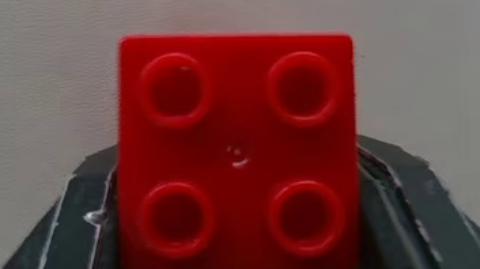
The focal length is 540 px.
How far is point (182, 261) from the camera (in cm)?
7.1
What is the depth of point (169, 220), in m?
0.070
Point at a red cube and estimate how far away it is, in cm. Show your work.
Position in the image: (240, 180)
Endpoints: (118, 153), (356, 153)
Size in the image = 356 - 118 = 238 px
Real size ~ 3.2 cm
Depth = focal length * real size / size in the image = 540 * 3.2 / 238 = 7.3 cm
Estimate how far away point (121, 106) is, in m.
0.074
